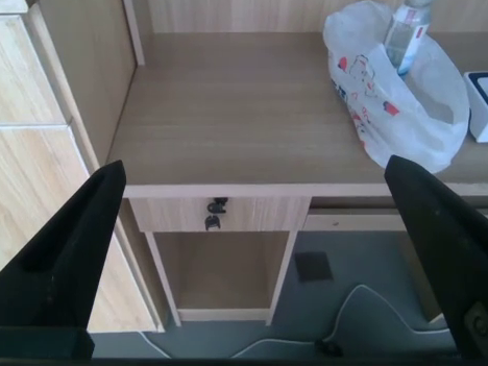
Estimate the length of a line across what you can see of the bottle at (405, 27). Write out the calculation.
True size: about 5.2 cm
Edge pixels: (391, 22), (423, 35)
Apparent size = sqrt((423 - 391)^2 + (35 - 22)^2) = 35 px
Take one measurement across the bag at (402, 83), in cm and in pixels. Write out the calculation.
True size: about 18.9 cm
Edge pixels: (348, 109), (451, 61)
Apparent size = sqrt((451 - 348)^2 + (109 - 61)^2) = 114 px
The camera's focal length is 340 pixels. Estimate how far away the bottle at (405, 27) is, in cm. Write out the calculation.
Depth = focal length * true size / apparent size = 340 * 5.2 / 35 = 50.5 cm
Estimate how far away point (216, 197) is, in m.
0.52
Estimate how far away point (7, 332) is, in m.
0.06
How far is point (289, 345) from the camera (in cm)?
103.5
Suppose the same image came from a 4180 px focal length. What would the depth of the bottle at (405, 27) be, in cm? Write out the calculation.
Depth = focal length * true size / apparent size = 4180 * 5.2 / 35 = 621.0 cm
